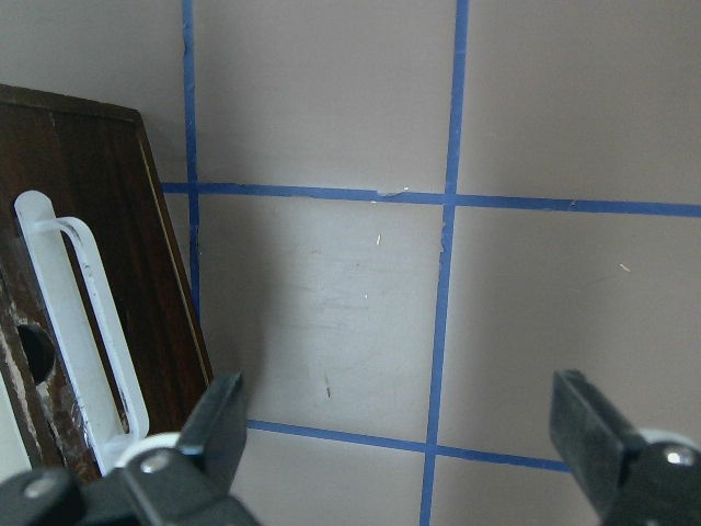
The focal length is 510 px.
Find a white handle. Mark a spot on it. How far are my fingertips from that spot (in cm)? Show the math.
Where the fingertips would meet: at (395, 385), depth ≈ 15.9 cm
White handle: at (42, 229), depth ≈ 32.9 cm
Forward = object depth − fingertip depth = 32.9 − 15.9 = 17.0 cm
Right of the fingertips ≈ -21.5 cm
Down from the fingertips ≈ -5.9 cm
Total distance = √(forward² + right² + down²) = √(17.0² + (-21.5)² + (-5.9)²) = 28.0 cm
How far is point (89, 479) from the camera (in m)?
0.33
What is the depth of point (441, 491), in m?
0.49
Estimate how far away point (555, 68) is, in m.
0.40
